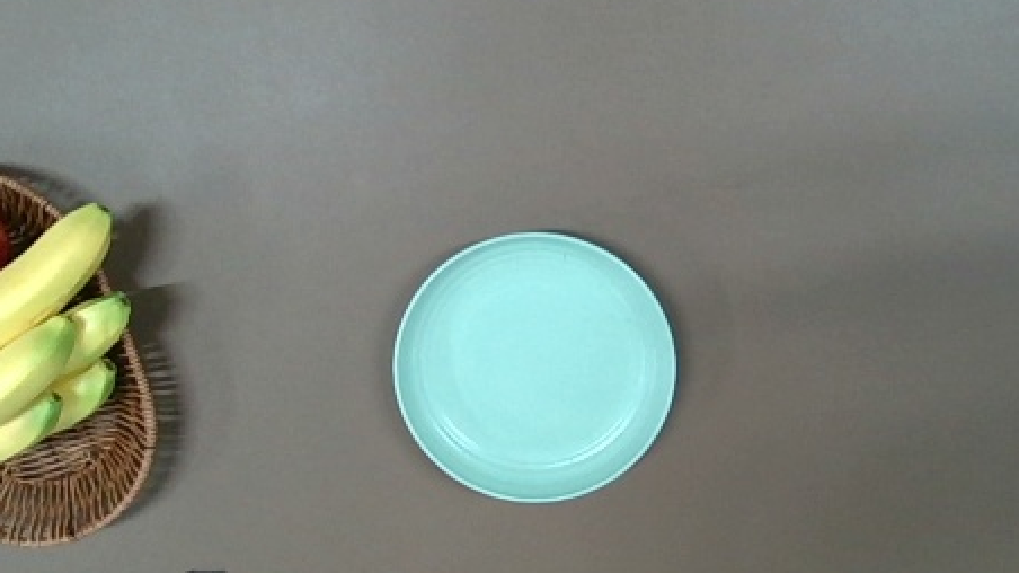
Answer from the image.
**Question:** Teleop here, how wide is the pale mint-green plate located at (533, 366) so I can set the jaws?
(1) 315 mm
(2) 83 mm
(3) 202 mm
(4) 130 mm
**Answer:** 3

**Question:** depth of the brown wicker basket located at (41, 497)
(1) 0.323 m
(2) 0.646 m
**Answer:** 2

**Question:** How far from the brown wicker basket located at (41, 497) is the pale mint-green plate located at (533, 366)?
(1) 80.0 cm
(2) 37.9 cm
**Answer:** 2

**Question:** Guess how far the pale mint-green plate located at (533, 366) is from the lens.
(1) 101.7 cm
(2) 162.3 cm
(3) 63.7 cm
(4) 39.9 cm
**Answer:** 3

